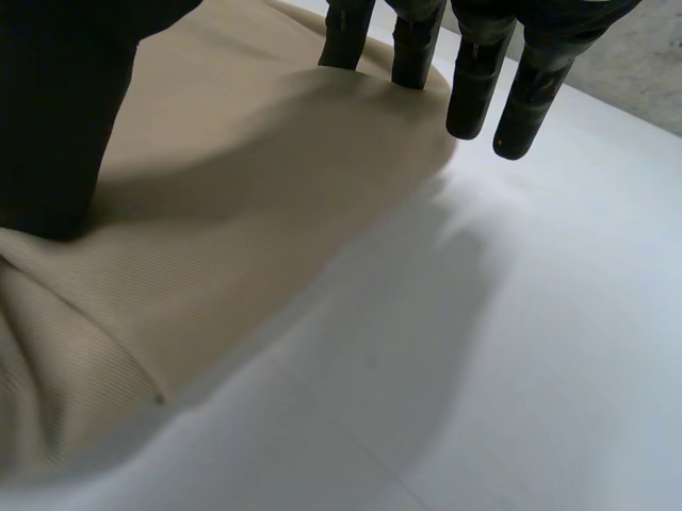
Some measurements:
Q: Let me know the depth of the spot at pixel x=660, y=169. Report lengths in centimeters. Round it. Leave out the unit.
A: 39
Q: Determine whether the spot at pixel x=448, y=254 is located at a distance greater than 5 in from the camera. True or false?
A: True.
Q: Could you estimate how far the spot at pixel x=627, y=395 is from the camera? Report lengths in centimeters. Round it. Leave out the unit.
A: 24
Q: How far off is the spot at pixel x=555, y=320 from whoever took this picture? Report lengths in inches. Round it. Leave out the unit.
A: 10
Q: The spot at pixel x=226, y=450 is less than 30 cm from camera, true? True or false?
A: True.
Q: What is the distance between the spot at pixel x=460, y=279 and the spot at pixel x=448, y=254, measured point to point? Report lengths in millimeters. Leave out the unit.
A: 20
